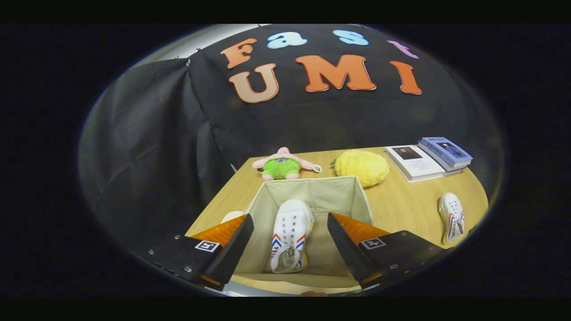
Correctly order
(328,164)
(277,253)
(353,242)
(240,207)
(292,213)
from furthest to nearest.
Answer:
(328,164), (240,207), (292,213), (277,253), (353,242)

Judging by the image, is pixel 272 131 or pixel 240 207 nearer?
pixel 240 207

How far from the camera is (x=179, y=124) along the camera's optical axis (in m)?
0.679

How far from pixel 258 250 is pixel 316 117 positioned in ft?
2.276

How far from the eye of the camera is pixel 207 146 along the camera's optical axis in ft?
2.770

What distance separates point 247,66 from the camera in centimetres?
57.7

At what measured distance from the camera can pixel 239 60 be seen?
1.822 feet

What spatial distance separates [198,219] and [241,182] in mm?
260

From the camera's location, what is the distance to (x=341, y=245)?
100 millimetres

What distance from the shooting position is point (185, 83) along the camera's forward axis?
611mm

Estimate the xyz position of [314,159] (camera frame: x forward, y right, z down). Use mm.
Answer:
(657, 108, -33)

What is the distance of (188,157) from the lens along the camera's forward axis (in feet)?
2.516

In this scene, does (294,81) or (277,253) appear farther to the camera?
(294,81)

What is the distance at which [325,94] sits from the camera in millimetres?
618

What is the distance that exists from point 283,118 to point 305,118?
0.398 ft

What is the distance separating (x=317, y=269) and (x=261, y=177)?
1.518 ft

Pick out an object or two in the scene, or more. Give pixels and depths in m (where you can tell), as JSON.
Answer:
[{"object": "green plush", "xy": [282, 166], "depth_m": 0.493}, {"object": "books", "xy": [428, 159]}, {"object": "open storage box", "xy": [357, 196], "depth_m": 0.243}, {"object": "yellow plush", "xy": [361, 166], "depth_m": 0.379}, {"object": "table", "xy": [401, 207], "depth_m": 0.303}]

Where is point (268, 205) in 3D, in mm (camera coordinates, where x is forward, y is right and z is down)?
(281, -44, 91)
